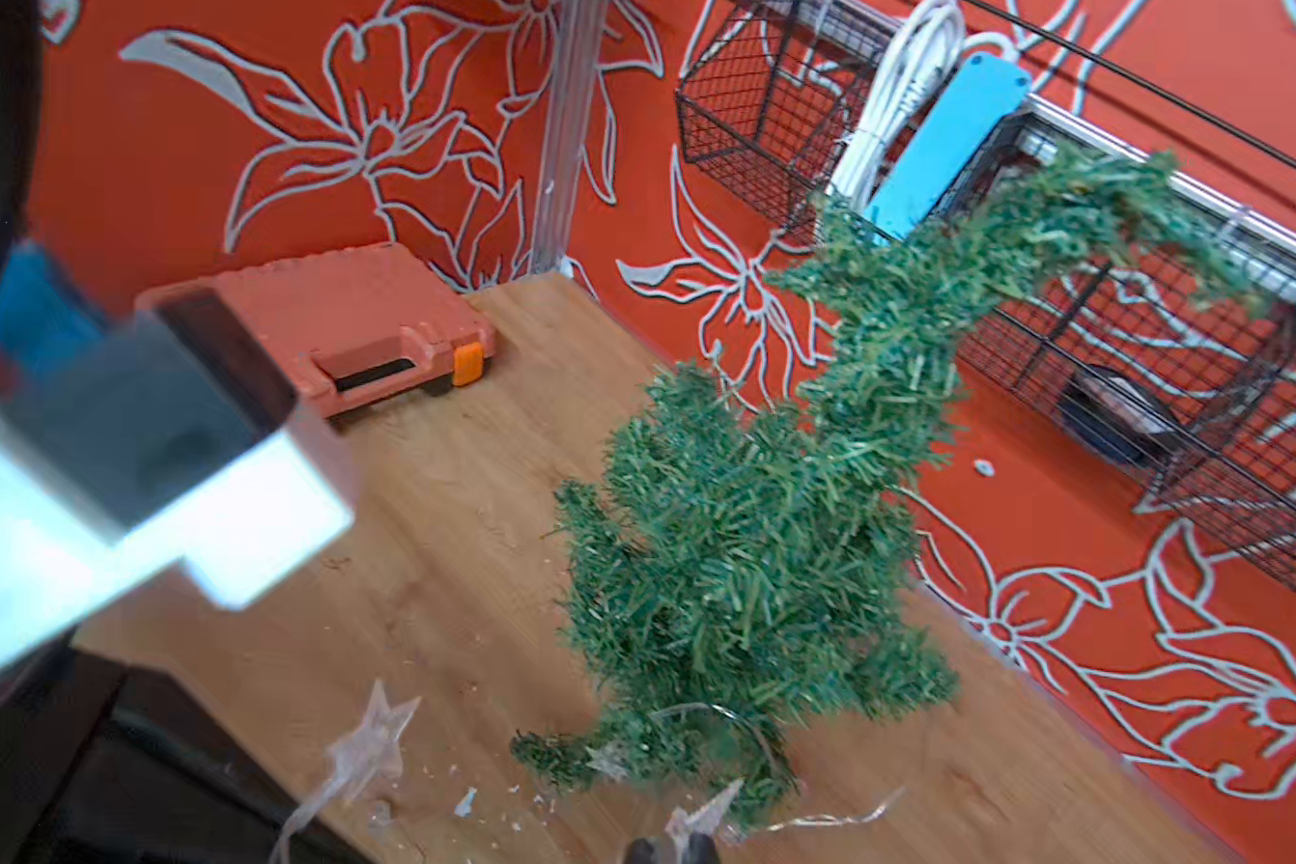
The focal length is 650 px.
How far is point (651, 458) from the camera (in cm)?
31.6
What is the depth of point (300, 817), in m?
0.162
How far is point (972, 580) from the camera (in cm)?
70.5
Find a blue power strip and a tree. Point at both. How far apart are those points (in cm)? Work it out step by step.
Blue power strip: pixel (985, 90), depth ≈ 46.6 cm
Tree: pixel (740, 532), depth ≈ 27.6 cm
Gap in the image plane ≈ 34.9 cm
Depth gap = 46.6 − 27.6 = 19.0 cm
Straight-line distance = √(gap in the image plane² + depth gap²) = √(34.9² + 19.0²) = 39.7 cm
